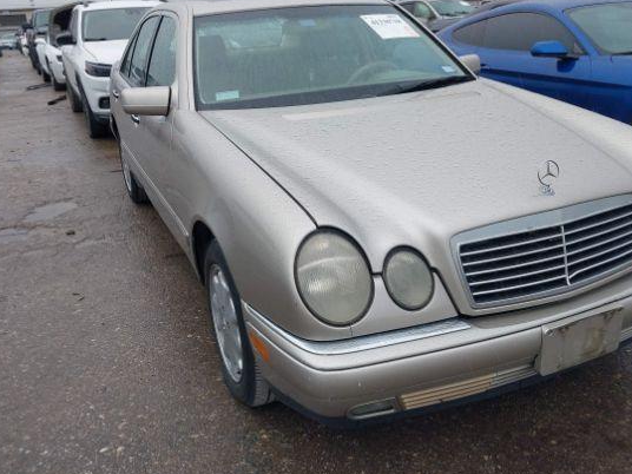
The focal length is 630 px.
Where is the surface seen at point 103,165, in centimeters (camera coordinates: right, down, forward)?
(-226, -76, 673)

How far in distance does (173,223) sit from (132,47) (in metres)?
1.98

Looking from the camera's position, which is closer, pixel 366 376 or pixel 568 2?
pixel 366 376

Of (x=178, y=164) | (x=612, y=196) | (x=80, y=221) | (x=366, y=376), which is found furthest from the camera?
(x=80, y=221)

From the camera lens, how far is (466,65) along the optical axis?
11.7 feet

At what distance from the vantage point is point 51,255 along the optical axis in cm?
436

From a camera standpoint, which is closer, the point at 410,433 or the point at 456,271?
the point at 456,271

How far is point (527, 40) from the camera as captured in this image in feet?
18.0

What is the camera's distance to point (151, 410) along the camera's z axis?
2611mm

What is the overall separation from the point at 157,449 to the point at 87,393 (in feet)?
1.81

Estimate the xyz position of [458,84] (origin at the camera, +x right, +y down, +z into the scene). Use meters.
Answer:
(0.75, -0.80, 3.28)

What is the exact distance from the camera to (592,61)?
187 inches

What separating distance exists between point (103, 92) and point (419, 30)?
497cm

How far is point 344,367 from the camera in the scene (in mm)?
1796

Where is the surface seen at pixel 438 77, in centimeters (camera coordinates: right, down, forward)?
(64, -84, 330)

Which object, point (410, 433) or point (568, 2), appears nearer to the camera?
point (410, 433)

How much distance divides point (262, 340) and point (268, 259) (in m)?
0.28

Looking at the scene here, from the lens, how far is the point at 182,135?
2867mm

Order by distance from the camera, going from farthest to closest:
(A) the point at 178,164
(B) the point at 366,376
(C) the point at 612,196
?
(A) the point at 178,164 → (C) the point at 612,196 → (B) the point at 366,376

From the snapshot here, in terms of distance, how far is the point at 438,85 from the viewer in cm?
324

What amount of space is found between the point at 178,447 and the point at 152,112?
1550 mm

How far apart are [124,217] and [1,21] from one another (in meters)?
87.8

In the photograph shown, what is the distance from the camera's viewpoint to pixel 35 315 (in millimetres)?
3503
